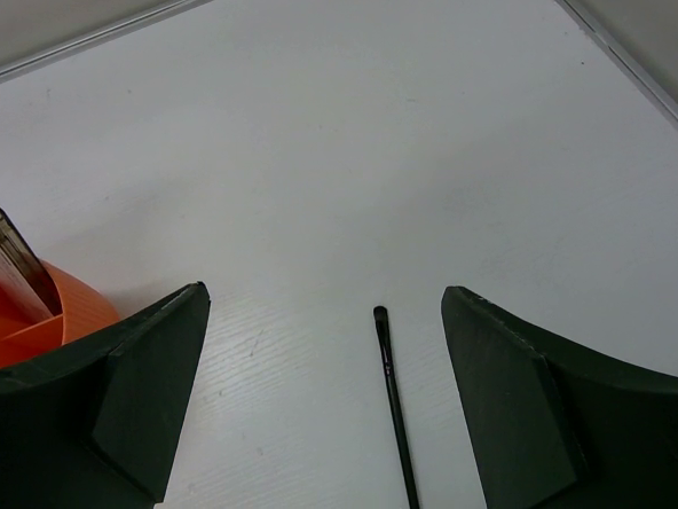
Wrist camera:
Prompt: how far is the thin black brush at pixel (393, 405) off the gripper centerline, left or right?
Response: I'd say 4.8 centimeters to the right.

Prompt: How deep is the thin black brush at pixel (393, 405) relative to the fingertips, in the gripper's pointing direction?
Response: Close to 3.1 centimeters.

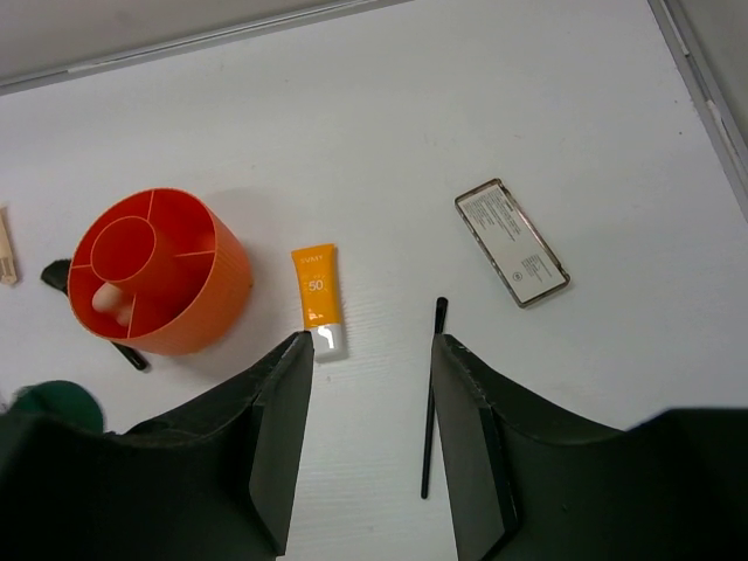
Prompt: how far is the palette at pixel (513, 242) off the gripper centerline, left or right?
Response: I'd say 13.4 centimeters to the right.

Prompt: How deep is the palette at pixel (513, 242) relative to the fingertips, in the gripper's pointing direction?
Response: Close to 23.1 centimeters.

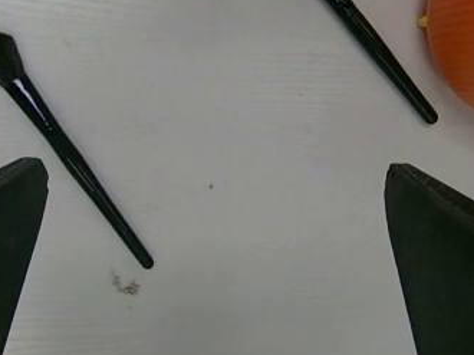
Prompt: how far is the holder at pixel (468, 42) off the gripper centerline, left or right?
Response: I'd say 15.3 centimeters to the right.

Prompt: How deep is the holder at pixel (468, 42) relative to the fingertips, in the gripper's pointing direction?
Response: Close to 17.4 centimeters.

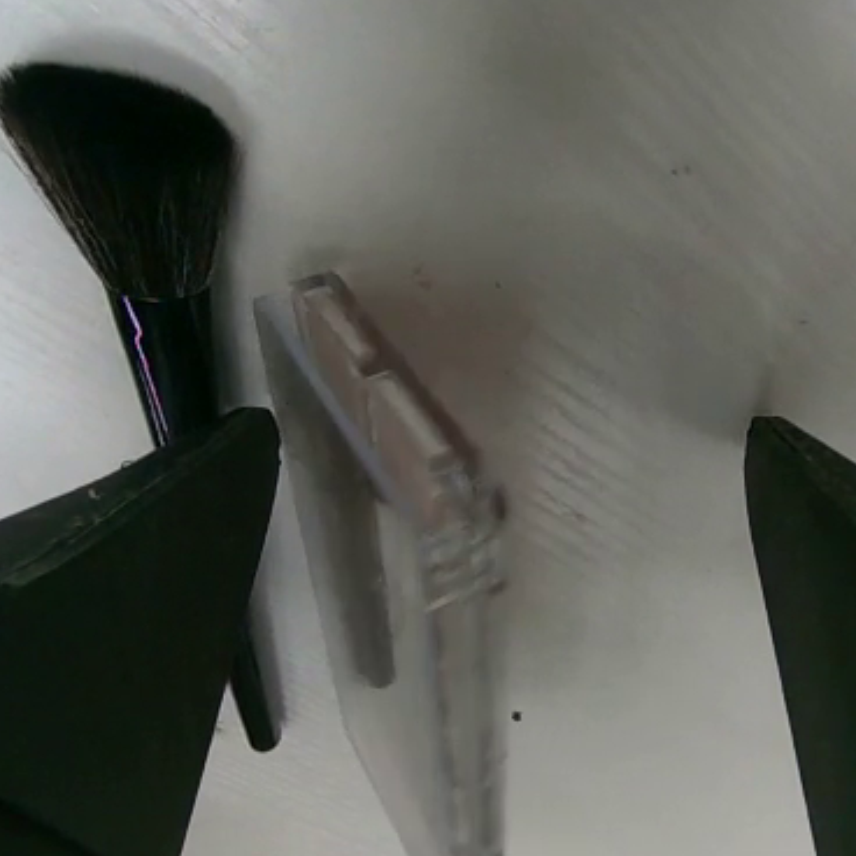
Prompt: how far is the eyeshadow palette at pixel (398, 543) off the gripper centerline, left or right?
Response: I'd say 1.8 centimeters to the left.

